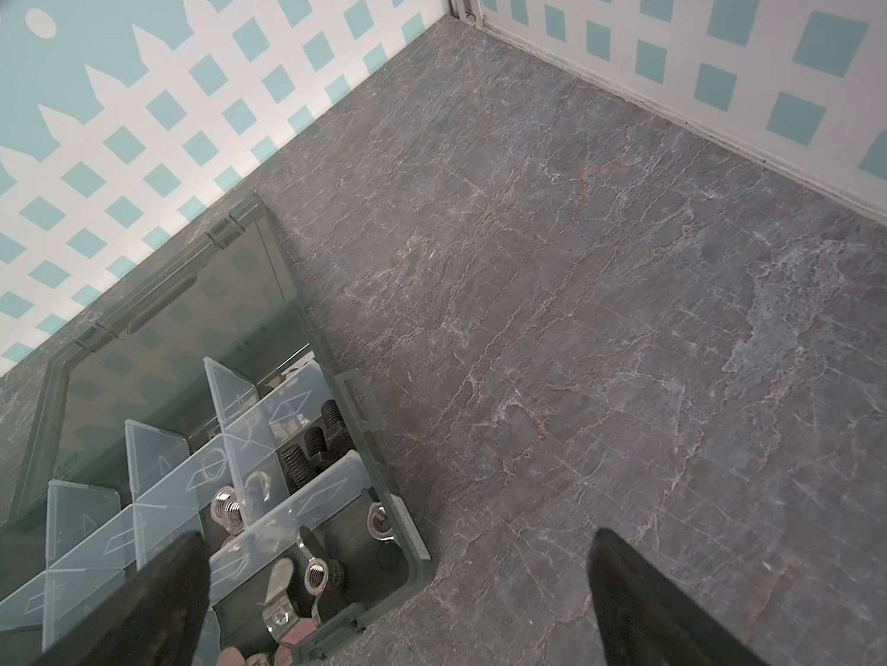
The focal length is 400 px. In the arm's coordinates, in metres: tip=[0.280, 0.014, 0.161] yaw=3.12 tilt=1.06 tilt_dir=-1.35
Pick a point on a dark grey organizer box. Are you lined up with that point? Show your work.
Dark grey organizer box: pixel (227, 387)
Spot straight below the gripper: (505, 575)
Gap right in the image ≈ -0.175 m
Gap up in the image ≈ 0.114 m
Image right, in the arm's axes = (cos(yaw), sin(yaw)) = (cos(3.12), sin(3.12)) = (-1.000, 0.022)
Image up, in the arm's axes = (-sin(yaw), cos(yaw)) = (-0.022, -1.000)
Move = gap right × image right + gap up × image up = -0.175 × (-1.000, 0.022) + 0.114 × (-0.022, -1.000) = (0.172, -0.118) m
New position = tip + move = (0.280, 0.014) + (0.172, -0.118) = (0.452, -0.104) m
Distance to move = √(0.172² + (-0.118)²) = 0.209 m
Lined up (within 0.02 m)? 0.209 ≥ 0.02, so no
